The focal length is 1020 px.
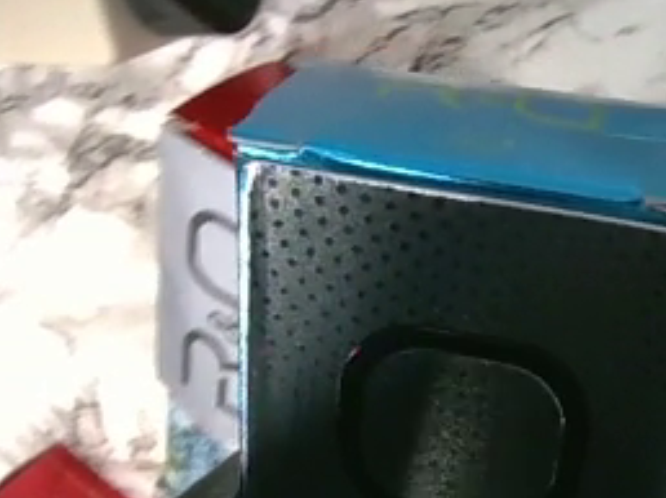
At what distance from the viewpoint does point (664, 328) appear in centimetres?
9.1

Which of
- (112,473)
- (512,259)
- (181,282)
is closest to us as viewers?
(512,259)

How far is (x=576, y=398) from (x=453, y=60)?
0.141 m

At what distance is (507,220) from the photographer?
0.091 m

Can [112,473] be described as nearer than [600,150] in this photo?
No

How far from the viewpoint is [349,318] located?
0.100 meters

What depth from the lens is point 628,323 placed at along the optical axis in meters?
0.092

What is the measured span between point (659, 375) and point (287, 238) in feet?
0.124

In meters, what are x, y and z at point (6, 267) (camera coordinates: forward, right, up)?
(0.377, -0.113, -0.007)

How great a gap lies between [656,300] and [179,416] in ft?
0.703

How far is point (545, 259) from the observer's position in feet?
0.300

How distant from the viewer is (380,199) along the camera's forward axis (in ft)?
0.309

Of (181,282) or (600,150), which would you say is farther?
(181,282)

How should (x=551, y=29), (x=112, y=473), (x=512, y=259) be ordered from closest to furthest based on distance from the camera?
(x=512, y=259)
(x=551, y=29)
(x=112, y=473)

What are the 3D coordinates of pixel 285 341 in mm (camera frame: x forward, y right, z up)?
(104, -5, -9)

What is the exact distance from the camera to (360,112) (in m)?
0.107

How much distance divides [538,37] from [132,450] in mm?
248

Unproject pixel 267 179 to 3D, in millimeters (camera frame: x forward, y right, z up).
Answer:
(97, -6, 6)

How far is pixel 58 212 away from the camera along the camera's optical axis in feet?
1.123

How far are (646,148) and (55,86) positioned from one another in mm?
237

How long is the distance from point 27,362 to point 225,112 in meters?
0.210

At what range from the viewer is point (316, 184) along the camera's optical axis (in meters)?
0.095
